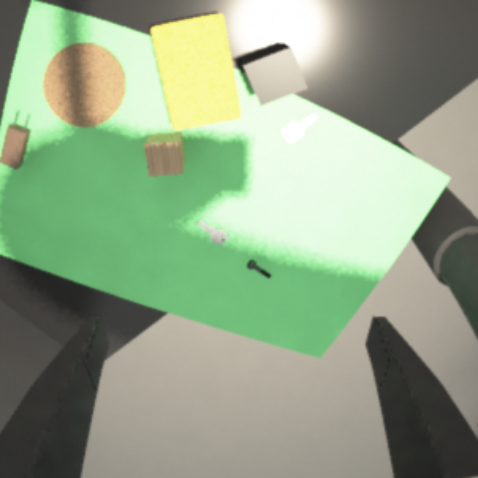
Please estimate how far the coaster at column 84, row 84 lies ahead of the gripper tips along its pointing axis.
about 27.9 cm
What is the forward (approach-axis) distance from the jaw tips to the bolt at column 257, row 268?
about 27.3 cm
What is the lateral distance, with direction, from the gripper tips to the point at column 30, row 89?
left 20.6 cm
What is the Euclidean distance from the gripper fingertips to the sponge at column 197, row 72?
about 26.4 cm
Follow the gripper's pointing line: does it get within 4 cm of the key at column 296, row 128? Yes or no?
no
whats the distance gripper tips -> the cube at column 165, row 154
about 26.0 cm
What distance along the pointing axis separates the jaws from the key at column 296, row 128?
about 28.3 cm
Is the block at column 274, row 73 on the left or right of the gripper as seen in the photo?
right
